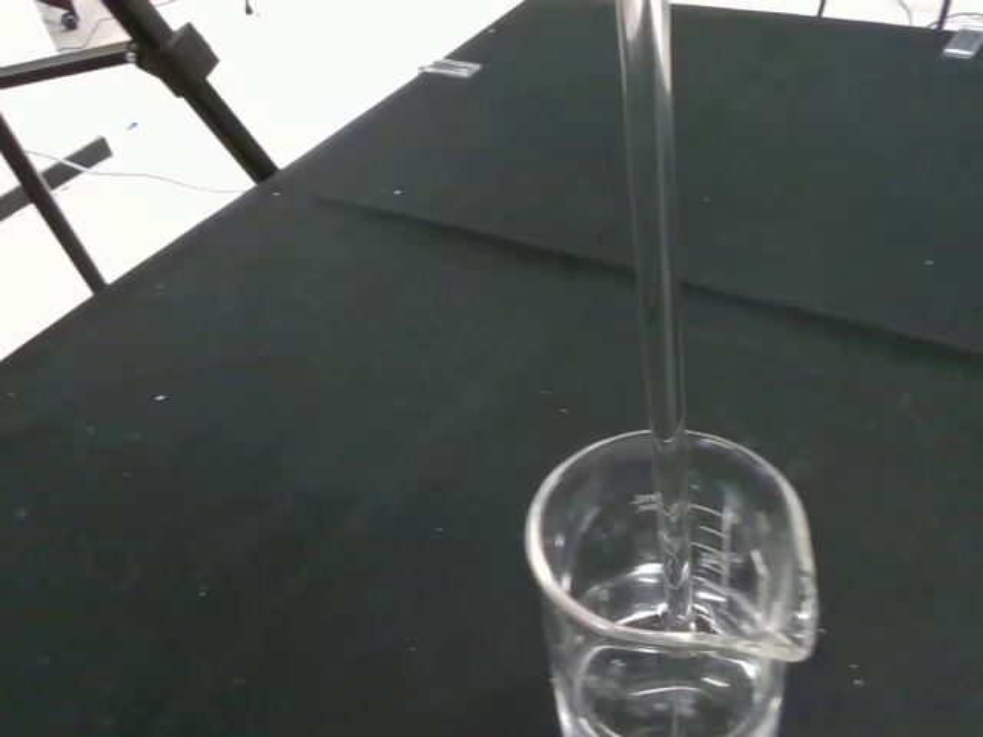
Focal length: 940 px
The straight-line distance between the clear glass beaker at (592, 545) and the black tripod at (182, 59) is 446 millimetres.
